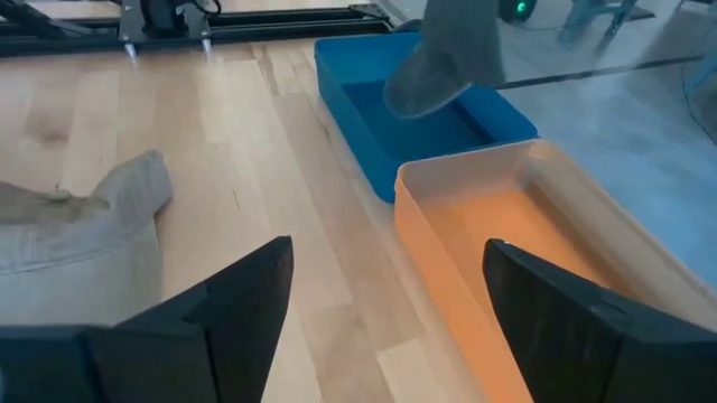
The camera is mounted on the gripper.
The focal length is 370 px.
Prompt: To get the orange bin at [511, 194] more centred, should the arm rotate the camera a bit right?
[A] yes [B] no
Response: [A]

Prompt: Imagine arms parked at each side of the frame. Which arm, right or left, would need to stretch more to reach the blue bin at [478, 122]?
[A] left [B] right
Response: [A]

